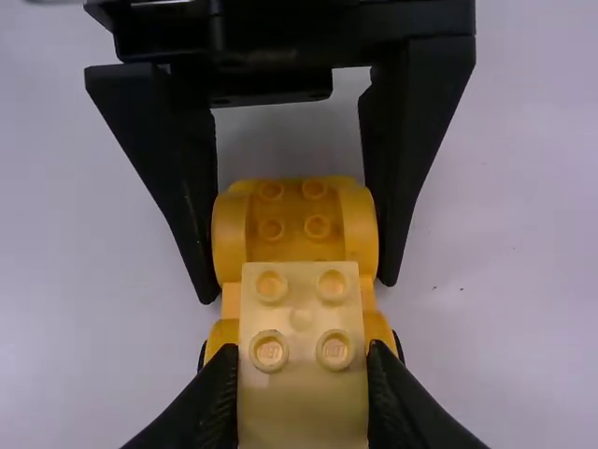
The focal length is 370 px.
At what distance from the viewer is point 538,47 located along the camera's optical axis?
204 mm

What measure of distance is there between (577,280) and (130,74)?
6.85 inches

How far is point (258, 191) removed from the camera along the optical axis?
129 mm

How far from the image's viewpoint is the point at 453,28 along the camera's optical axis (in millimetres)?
92

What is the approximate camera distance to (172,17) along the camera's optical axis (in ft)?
0.304

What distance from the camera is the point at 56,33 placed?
214mm

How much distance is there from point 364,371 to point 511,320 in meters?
0.081

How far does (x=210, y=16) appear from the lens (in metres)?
0.089

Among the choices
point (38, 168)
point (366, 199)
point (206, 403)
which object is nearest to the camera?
point (206, 403)

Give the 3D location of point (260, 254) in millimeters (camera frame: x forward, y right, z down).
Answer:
(125, -14, 9)

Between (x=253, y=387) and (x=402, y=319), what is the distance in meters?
0.072

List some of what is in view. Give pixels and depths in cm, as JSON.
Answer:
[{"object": "paler yellow block", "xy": [301, 312], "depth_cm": 9.6}]

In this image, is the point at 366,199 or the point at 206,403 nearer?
the point at 206,403

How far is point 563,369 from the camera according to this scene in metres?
0.132

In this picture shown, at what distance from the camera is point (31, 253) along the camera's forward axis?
153 mm

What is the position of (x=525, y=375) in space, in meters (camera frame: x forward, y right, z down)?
(0.131, 0.081, 0.053)

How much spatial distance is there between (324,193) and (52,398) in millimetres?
121

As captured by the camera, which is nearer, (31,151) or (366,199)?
(366,199)
